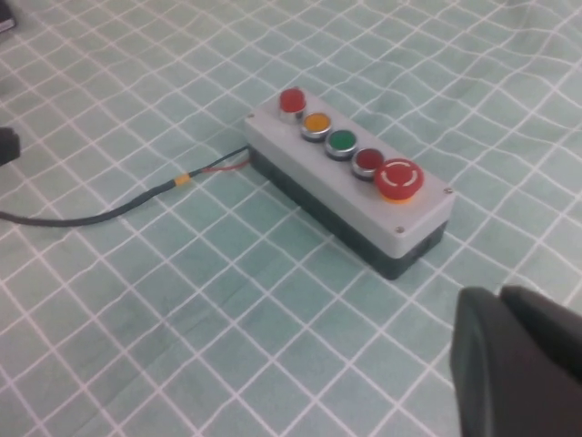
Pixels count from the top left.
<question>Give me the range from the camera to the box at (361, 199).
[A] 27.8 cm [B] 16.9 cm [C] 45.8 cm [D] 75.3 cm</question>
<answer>[C] 45.8 cm</answer>
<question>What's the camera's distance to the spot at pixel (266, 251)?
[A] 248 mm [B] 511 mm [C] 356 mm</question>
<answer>[B] 511 mm</answer>
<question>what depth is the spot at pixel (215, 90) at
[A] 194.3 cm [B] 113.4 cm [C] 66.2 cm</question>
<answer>[C] 66.2 cm</answer>
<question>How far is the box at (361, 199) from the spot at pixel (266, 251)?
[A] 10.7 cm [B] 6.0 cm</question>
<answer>[A] 10.7 cm</answer>
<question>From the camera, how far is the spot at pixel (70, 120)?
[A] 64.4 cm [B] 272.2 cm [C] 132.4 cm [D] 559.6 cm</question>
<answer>[A] 64.4 cm</answer>
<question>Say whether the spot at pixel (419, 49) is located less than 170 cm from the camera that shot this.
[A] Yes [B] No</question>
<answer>[A] Yes</answer>
